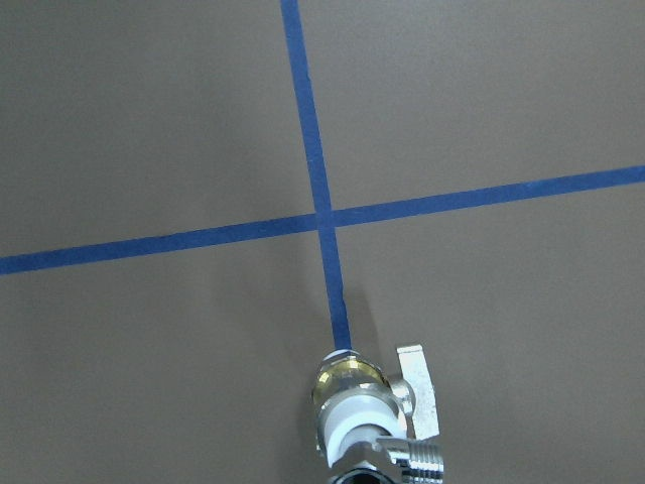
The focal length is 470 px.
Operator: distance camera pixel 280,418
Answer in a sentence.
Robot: It's about 27.8 cm away.
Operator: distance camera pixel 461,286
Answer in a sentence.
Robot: It's about 27.8 cm away.
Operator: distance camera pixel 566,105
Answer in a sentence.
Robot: It's about 27.6 cm away.
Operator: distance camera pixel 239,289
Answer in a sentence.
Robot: It's about 27.4 cm away.
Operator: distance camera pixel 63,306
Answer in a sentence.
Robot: It's about 27.1 cm away.
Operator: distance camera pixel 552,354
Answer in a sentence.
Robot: It's about 28.2 cm away.
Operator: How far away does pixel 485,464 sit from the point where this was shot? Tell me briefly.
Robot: 28.4 cm or so.
